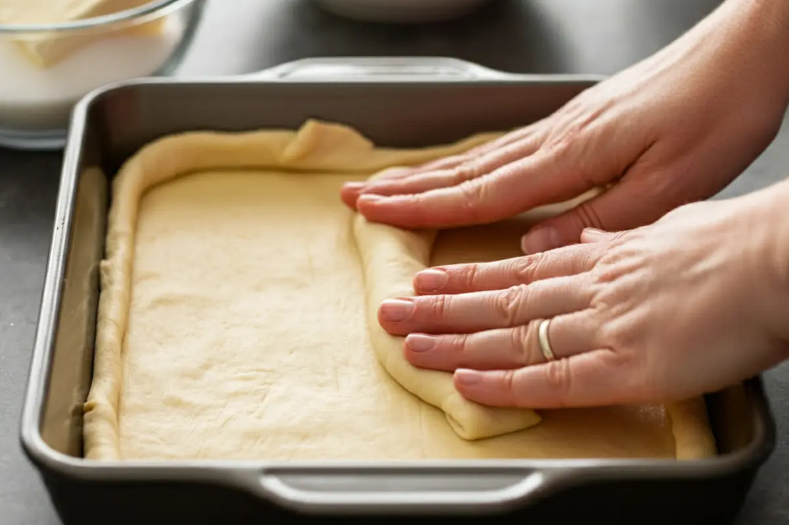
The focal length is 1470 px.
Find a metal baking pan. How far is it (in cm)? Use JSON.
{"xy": [330, 489], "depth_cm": 50.6}
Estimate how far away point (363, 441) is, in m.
0.567
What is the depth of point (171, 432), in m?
0.570
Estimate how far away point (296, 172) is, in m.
0.703
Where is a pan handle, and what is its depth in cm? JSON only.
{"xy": [406, 489], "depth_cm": 50.5}
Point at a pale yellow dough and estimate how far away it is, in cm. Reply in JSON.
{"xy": [302, 320], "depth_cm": 61.9}
